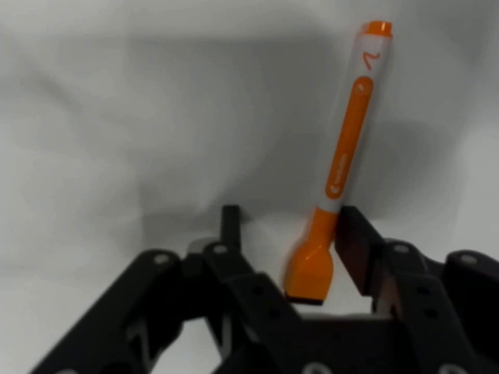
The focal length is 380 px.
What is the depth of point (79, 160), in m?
0.17
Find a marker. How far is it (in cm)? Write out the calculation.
Pixel: (310, 271)
Endpoints: (302, 302), (372, 21)
Size in the image = √((372 - 302)² + (302 - 21)²) = 290 px
Real size ≈ 12.6 cm
Distance from the camera = focal length × real size / size in the image = 380 × 12.6 / 290 = 16.5 cm
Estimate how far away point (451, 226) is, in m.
0.19
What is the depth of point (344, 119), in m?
0.16
